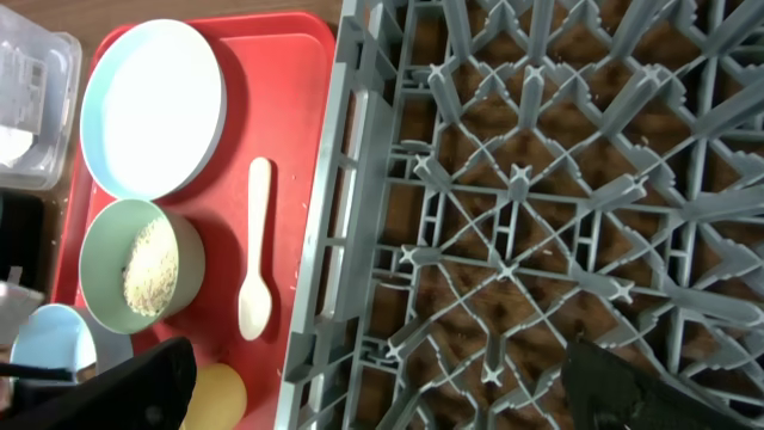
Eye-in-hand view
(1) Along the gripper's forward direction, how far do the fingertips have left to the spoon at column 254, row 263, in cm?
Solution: 21.9 centimeters
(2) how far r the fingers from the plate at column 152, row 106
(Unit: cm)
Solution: 41.4 centimeters
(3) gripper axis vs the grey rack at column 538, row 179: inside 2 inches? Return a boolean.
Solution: false
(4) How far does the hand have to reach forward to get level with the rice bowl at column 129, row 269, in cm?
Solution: 24.8 centimeters
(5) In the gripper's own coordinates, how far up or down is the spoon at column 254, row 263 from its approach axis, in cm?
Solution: 11.0 centimeters down
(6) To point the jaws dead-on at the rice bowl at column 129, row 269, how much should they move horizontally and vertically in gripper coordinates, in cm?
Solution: 24.7 centimeters to the left; 13.6 centimeters down
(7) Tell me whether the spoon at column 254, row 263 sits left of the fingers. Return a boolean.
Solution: true
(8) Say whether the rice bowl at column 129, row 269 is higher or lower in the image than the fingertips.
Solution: higher
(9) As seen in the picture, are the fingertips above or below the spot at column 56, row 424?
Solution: above
